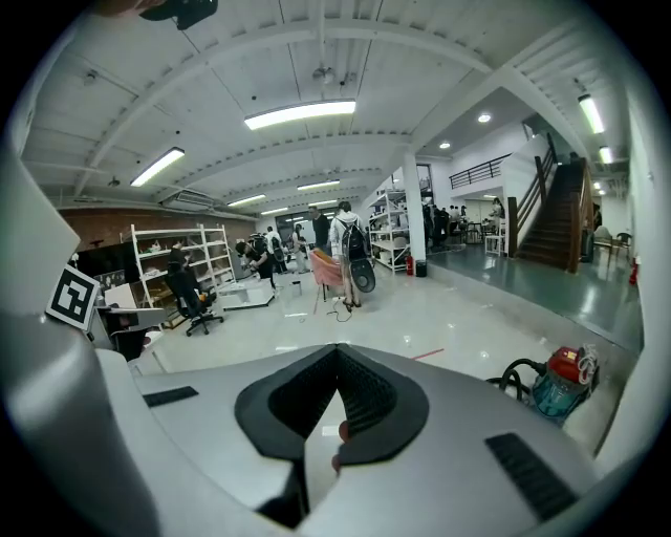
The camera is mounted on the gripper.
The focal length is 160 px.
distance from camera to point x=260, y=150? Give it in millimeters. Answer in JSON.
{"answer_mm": 2318}
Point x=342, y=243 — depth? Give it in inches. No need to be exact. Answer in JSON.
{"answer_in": 82}
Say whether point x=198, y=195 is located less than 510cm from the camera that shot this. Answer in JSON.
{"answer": true}
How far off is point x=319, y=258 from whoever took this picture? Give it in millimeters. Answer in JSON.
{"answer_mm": 2496}
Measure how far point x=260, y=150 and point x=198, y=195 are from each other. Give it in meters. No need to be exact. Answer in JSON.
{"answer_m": 2.30}
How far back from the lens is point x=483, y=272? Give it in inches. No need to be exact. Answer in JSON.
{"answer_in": 80}
